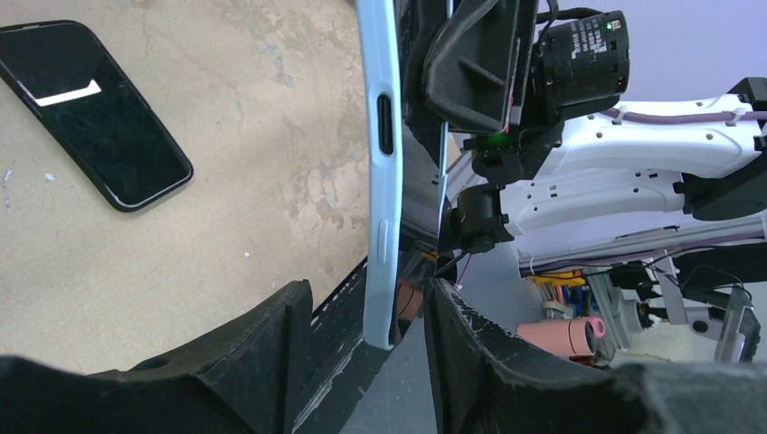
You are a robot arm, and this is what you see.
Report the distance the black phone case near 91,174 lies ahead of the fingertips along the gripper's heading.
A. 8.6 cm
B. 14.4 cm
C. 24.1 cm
B
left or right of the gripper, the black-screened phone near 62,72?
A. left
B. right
A
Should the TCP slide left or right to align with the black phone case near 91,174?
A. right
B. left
B
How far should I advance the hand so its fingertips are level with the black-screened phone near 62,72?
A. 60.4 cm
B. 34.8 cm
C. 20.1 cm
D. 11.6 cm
C
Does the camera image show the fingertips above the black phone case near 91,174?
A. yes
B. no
B
